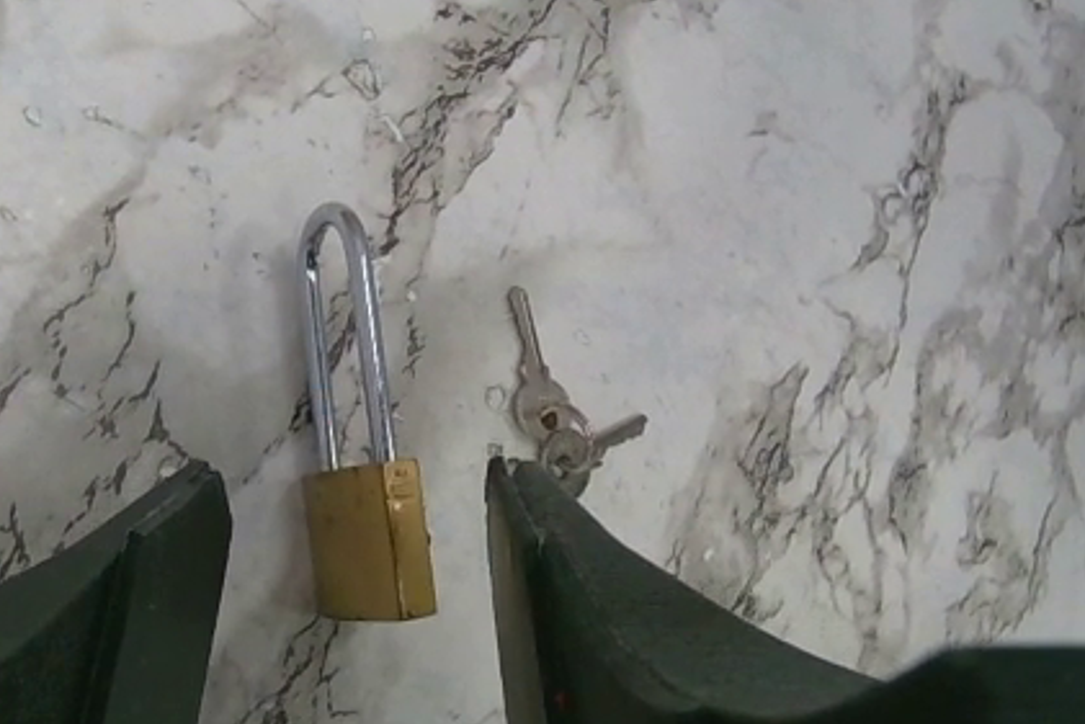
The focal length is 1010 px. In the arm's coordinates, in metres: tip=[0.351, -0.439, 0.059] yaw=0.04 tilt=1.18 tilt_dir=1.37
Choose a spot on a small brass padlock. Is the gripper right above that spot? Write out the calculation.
Small brass padlock: pixel (369, 529)
Going straight down, the gripper lands at: (253, 505)
Offset right in the picture ≈ 0.013 m
Offset up in the picture ≈ -0.006 m
Picture right, in the arm's axes = (cos(yaw), sin(yaw)) = (cos(0.04), sin(0.04)) = (0.999, 0.040)
Picture up, in the arm's axes = (-sin(yaw), cos(yaw)) = (-0.040, 0.999)
Move = offset right · picture right + offset up · picture up = 0.013 · (0.999, 0.040) + (-0.006) · (-0.040, 0.999) = (0.013, -0.005) m
New position = tip + move = (0.351, -0.439) + (0.013, -0.005) = (0.364, -0.444) m
Distance to move = √(0.013² + (-0.005)²) = 0.014 m
Lined up (within 0.02 m)? 0.014 < 0.02, so yes
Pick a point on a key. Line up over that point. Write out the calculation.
Key: pixel (539, 405)
Going straight down, the gripper lands at: (253, 505)
Offset right in the picture ≈ 0.064 m
Offset up in the picture ≈ 0.023 m
Picture right, in the arm's axes = (cos(yaw), sin(yaw)) = (cos(0.04), sin(0.04)) = (0.999, 0.040)
Picture up, in the arm's axes = (-sin(yaw), cos(yaw)) = (-0.040, 0.999)
Move = offset right · picture right + offset up · picture up = 0.064 · (0.999, 0.040) + 0.023 · (-0.040, 0.999) = (0.063, 0.026) m
New position = tip + move = (0.351, -0.439) + (0.063, 0.026) = (0.414, -0.413) m
Distance to move = √(0.063² + 0.026²) = 0.068 m
Lined up to begin with (within 0.02 m)? 0.068 ≥ 0.02, so no
